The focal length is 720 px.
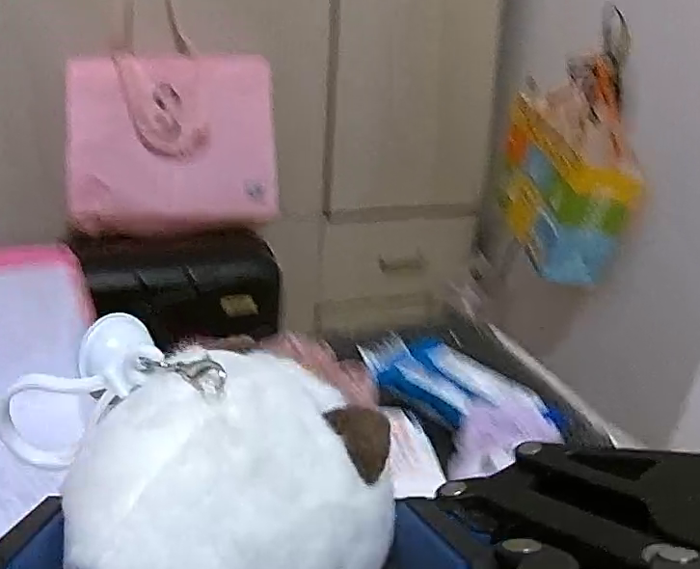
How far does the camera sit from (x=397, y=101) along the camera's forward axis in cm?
129.6

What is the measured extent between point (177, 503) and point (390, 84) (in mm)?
1227

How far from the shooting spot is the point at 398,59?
1.264 m

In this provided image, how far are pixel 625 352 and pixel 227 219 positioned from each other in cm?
65.0

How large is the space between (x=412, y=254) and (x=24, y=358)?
106.6 cm

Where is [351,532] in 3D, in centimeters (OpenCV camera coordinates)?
(0.1, 4.7, 13.1)

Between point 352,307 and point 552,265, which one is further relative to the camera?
point 352,307

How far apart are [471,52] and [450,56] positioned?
0.049 m

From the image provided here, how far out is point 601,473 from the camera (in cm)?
17.9

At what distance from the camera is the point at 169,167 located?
40.71 inches

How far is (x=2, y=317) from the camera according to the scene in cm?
41.8

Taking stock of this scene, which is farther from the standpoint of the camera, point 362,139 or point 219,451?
point 362,139

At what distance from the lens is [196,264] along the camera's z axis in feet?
3.397

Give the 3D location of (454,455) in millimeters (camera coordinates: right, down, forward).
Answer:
(68, 107, 447)

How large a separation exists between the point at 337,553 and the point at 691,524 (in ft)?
0.276

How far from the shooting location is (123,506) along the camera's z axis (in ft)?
0.395

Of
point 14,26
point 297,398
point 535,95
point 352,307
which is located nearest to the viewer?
point 297,398

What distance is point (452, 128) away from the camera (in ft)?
4.479

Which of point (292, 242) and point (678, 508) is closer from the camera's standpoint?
point (678, 508)

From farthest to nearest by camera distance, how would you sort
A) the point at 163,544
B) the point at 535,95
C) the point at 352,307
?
1. the point at 352,307
2. the point at 535,95
3. the point at 163,544

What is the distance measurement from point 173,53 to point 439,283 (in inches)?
28.14

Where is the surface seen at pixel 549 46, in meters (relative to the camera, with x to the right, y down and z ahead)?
(0.366, -0.426, 1.214)

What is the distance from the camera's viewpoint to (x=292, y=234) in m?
1.313
